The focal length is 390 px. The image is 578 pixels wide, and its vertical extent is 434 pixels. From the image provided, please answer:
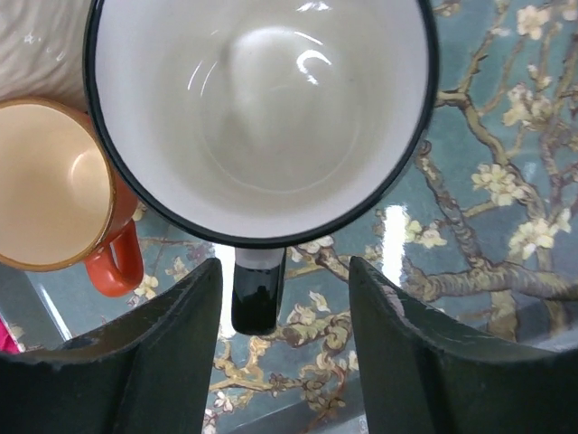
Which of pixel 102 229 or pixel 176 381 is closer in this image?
pixel 176 381

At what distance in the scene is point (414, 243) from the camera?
19.8 cm

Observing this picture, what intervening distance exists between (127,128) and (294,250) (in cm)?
10.7

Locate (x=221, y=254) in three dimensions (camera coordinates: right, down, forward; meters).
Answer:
(-0.035, 0.019, 0.202)

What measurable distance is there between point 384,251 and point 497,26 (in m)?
0.12

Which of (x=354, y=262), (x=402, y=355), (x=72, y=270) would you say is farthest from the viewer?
(x=72, y=270)

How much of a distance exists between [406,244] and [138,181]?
0.449 ft

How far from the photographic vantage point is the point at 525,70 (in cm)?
18.5

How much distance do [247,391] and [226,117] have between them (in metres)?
0.14

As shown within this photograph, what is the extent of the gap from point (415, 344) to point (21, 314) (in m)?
0.21

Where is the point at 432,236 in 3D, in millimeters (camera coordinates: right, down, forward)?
(72, 10, 197)

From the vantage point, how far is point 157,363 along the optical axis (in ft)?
0.24

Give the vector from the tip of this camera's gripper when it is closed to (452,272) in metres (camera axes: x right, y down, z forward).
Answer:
(0.086, 0.010, 0.051)

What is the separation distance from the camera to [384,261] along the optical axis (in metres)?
0.20

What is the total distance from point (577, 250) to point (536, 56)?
0.324ft

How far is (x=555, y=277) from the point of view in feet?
0.66

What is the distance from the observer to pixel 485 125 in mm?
188

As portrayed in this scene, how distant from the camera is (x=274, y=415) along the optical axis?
0.21 meters

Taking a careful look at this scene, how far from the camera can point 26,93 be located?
148 mm

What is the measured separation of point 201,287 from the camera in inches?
4.35

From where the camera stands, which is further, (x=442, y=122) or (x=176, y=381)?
(x=442, y=122)

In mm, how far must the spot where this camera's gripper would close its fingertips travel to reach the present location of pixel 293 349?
78

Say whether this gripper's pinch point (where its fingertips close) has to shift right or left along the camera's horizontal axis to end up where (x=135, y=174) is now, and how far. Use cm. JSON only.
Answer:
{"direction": "left", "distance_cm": 4.2}

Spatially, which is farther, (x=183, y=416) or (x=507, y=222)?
(x=507, y=222)

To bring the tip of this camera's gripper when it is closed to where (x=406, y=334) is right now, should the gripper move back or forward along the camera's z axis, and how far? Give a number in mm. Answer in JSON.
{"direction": "back", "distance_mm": 72}

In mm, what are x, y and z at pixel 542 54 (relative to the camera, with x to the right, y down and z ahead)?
(120, -77, 184)

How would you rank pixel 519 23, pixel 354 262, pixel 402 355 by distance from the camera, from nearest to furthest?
pixel 402 355, pixel 354 262, pixel 519 23
